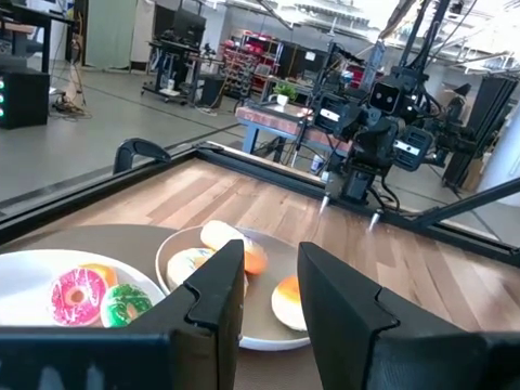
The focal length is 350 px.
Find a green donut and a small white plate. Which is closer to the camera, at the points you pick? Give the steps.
Green donut: at (127, 302), depth: about 27.5 cm
Small white plate: at (13, 276), depth: about 31.0 cm
Comparison: 27.5 < 31.0
Closer to the camera: green donut
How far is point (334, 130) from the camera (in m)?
0.571
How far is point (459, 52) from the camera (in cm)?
488.6
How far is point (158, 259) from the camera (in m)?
0.359
